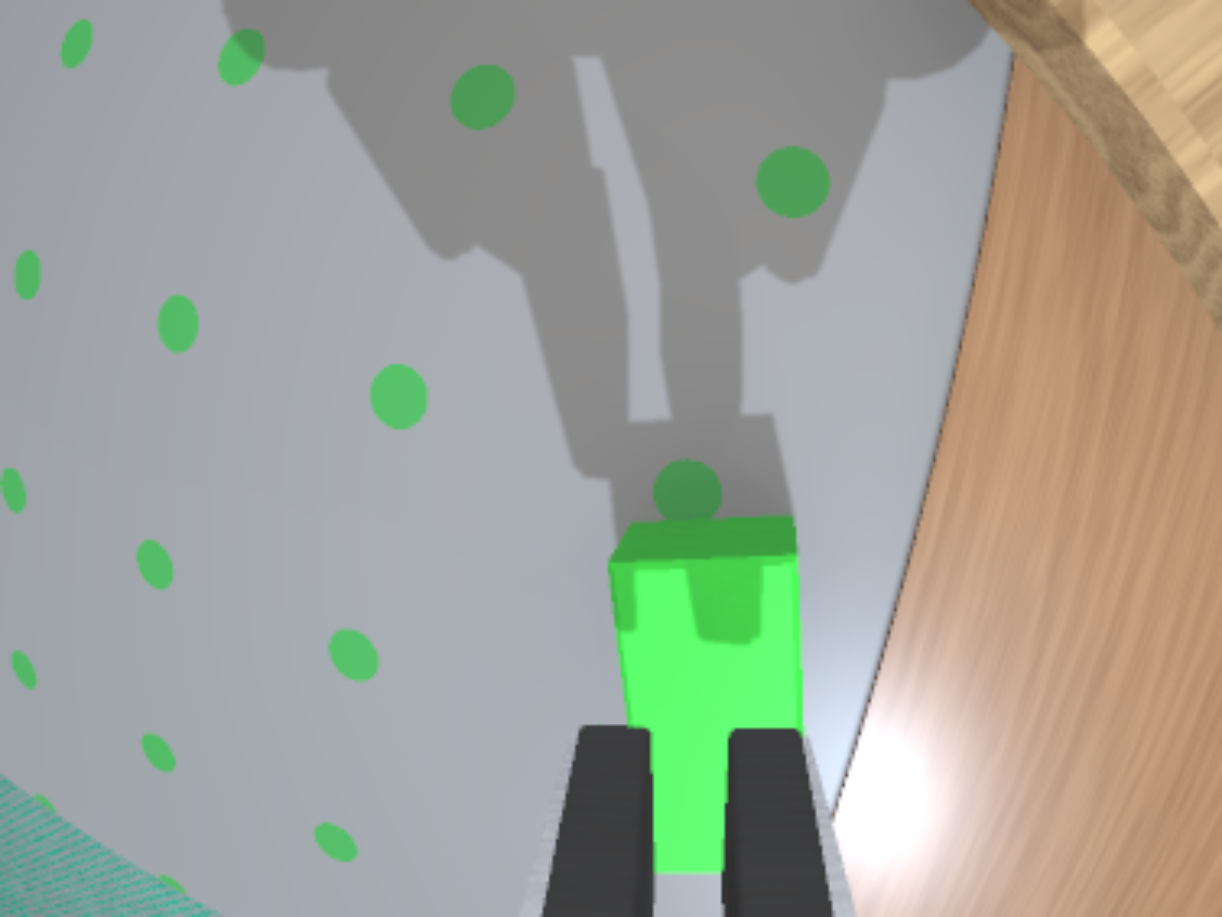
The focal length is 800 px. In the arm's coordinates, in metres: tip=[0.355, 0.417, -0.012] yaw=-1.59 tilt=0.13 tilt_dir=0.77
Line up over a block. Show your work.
Block: pixel (706, 661)
Going straight down, the gripper lands at: (708, 693)
Gap right in the image: about 0.000 m
Gap up in the image: about 0.005 m
Image right, in the arm's axes = (cos(yaw), sin(yaw)) = (cos(-1.59), sin(-1.59)) = (-0.019, -1.000)
Image up, in the arm's axes = (-sin(yaw), cos(yaw)) = (1.000, -0.019)
Move = gap right * image right + gap up * image up = 0.000 * (-0.019, -1.000) + 0.005 * (1.000, -0.019) = (0.005, 0.000) m
New position = tip + move = (0.355, 0.417) + (0.005, 0.000) = (0.360, 0.417) m
Distance to move = sqrt(0.005^2 + 0.000^2) = 0.005 m
Lined up already (within 0.02 m)? 0.005 < 0.02, so yes
